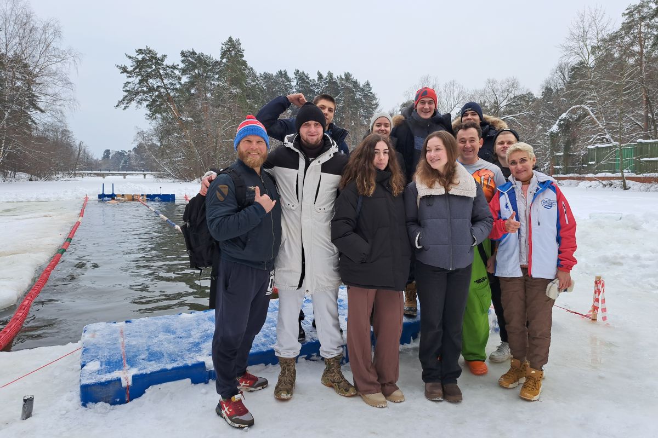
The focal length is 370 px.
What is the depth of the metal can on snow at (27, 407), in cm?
255.9
